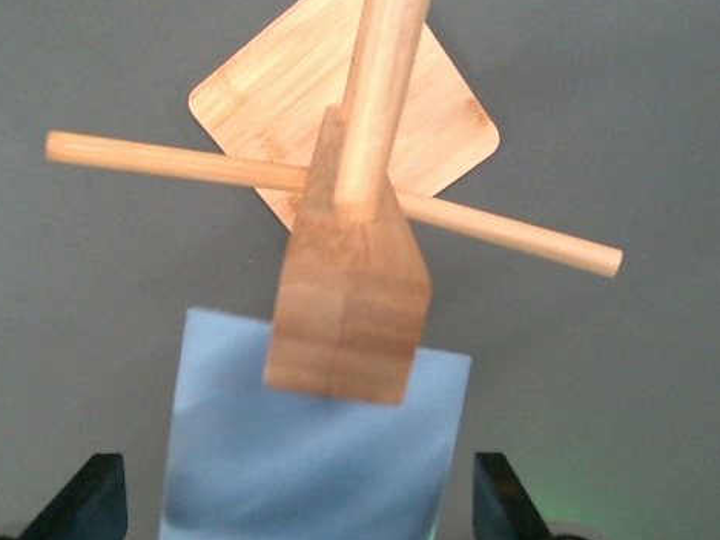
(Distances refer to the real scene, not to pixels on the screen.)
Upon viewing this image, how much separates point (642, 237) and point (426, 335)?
18.0 centimetres

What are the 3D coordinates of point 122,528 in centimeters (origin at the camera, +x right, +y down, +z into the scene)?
(-6.1, 6.7, 14.9)

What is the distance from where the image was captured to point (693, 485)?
21.34 inches

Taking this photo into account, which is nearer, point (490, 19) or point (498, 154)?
point (490, 19)

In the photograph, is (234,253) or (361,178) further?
(234,253)

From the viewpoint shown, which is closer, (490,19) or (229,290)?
(490,19)

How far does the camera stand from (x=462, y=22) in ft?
1.32

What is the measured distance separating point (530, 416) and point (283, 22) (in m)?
0.37

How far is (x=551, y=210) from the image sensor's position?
451mm

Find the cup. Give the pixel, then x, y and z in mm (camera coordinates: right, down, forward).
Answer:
[307, 491], at (-11, 46, 123)

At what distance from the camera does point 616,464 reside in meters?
0.53

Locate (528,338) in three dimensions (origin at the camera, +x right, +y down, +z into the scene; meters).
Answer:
(0.135, 0.055, 0.485)

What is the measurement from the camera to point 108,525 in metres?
0.14

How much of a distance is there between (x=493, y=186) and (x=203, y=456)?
0.36 metres

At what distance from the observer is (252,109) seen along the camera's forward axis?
404mm

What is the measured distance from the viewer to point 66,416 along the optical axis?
0.49 metres

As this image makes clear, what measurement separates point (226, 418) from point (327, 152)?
115mm

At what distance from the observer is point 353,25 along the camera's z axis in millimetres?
390
